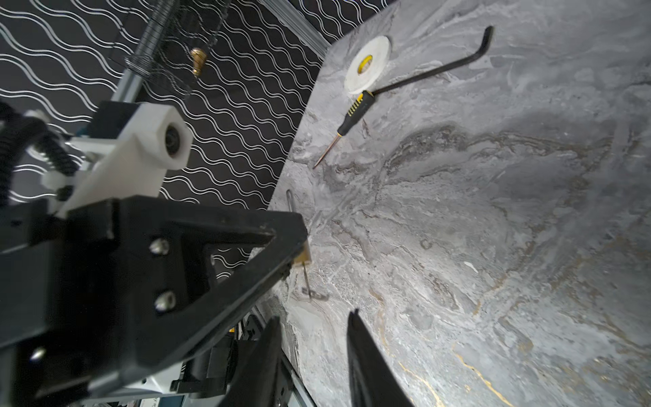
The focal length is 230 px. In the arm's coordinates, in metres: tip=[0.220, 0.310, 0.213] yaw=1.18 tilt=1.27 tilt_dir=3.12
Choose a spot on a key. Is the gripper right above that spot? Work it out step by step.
Key: pixel (306, 278)
Going straight down, the gripper lands at: (485, 349)
Error right in the picture ≈ -0.250 m
Error up in the picture ≈ 0.120 m
Picture right, in the arm's axes = (cos(yaw), sin(yaw)) = (cos(1.18), sin(1.18)) = (0.381, 0.925)
Picture up, in the arm's axes = (-sin(yaw), cos(yaw)) = (-0.925, 0.381)
Move = error right × picture right + error up × picture up = -0.250 × (0.381, 0.925) + 0.120 × (-0.925, 0.381) = (-0.206, -0.186) m
Target = tip + move = (0.220, 0.310) + (-0.206, -0.186) = (0.014, 0.124) m
Distance to move = √((-0.206)² + (-0.186)²) = 0.278 m
Lined up (within 0.02 m)? 0.278 ≥ 0.02, so no
